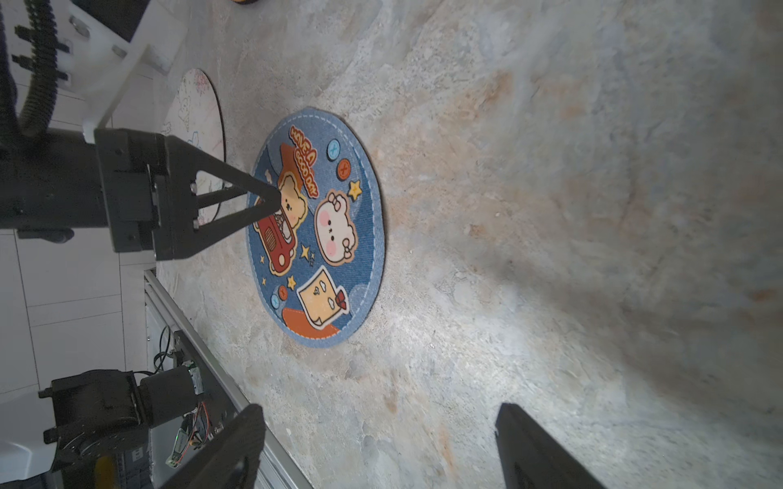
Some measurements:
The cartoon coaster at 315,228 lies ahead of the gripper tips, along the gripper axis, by 15 centimeters.
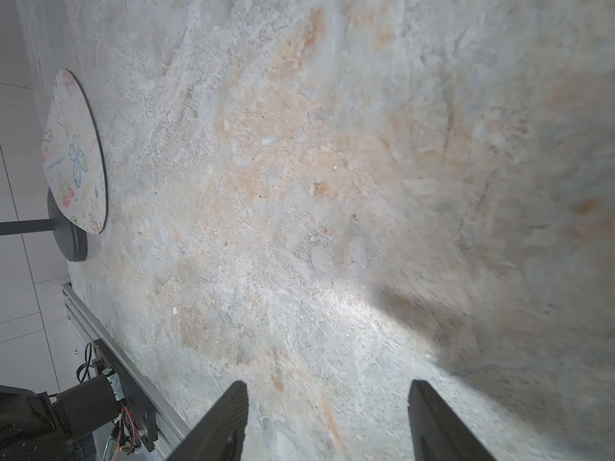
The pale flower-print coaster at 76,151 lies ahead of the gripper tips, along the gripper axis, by 28 centimeters.
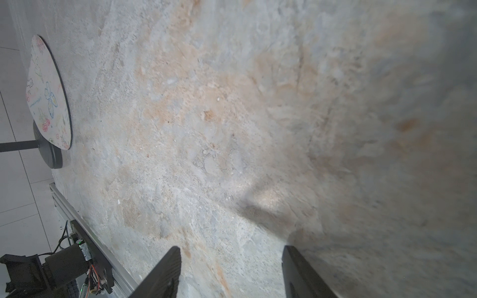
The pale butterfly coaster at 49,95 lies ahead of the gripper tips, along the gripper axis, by 26 centimeters.
